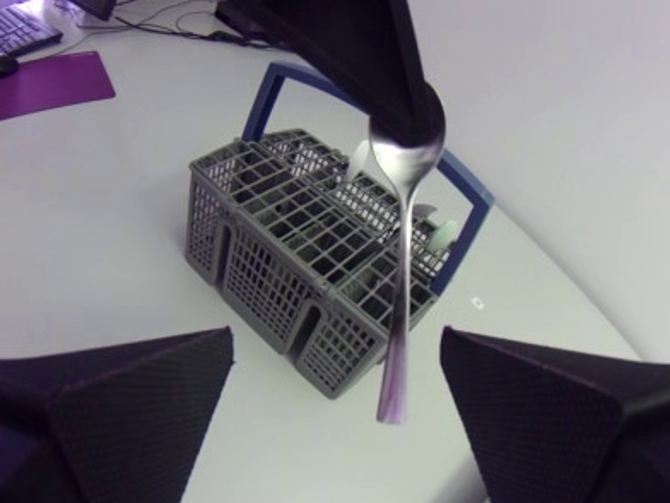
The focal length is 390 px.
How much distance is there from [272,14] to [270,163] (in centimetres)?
25.9

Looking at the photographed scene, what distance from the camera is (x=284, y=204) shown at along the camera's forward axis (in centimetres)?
31.0

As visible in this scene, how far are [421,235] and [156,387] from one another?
286 millimetres

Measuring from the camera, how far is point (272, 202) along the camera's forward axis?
31.5cm

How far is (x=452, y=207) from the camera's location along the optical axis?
24.88 inches

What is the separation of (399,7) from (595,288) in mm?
700

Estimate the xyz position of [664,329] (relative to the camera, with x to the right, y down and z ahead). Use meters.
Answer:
(0.583, 0.146, 0.498)

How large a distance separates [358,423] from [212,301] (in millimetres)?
178

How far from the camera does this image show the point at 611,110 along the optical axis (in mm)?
489

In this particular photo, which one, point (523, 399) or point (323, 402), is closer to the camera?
point (523, 399)

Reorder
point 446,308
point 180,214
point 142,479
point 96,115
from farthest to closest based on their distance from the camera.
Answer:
point 96,115 > point 446,308 > point 180,214 > point 142,479

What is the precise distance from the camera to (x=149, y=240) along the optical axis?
384 mm

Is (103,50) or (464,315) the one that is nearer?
(464,315)

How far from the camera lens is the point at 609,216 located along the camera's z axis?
0.55m

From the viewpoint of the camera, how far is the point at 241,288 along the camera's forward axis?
0.34 meters

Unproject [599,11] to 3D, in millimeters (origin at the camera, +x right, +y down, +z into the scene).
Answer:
(433, -390, 435)

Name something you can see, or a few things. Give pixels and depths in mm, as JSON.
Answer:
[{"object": "polished metal spoon", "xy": [404, 159], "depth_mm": 135}]

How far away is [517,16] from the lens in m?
0.55
